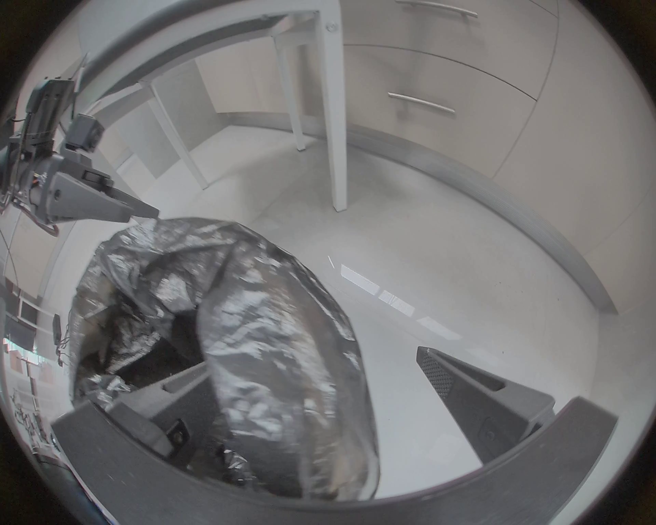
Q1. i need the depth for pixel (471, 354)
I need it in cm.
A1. About 25.8 cm.

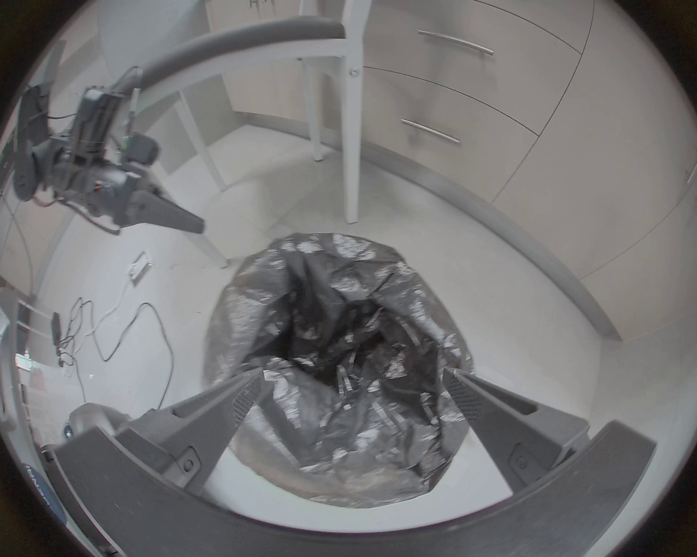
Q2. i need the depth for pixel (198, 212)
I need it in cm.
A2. About 53.1 cm.

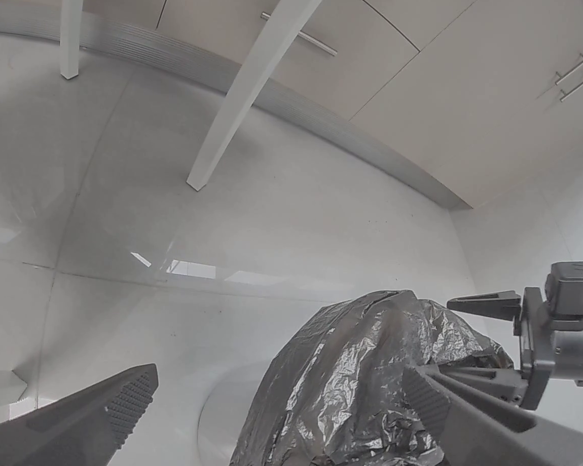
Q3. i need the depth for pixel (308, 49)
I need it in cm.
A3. About 43.5 cm.

